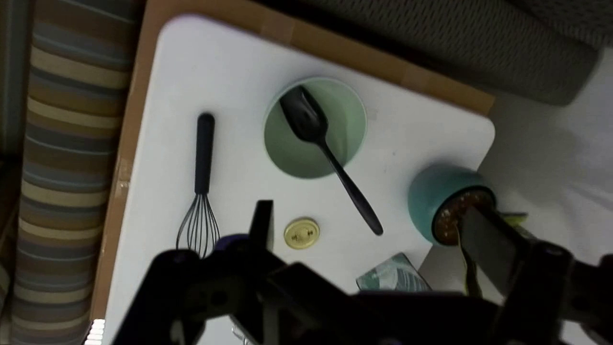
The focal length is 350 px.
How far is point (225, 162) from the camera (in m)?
0.544
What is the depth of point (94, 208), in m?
0.580
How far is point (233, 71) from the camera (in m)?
0.485
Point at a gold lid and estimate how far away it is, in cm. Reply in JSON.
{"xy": [300, 235], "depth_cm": 64.4}
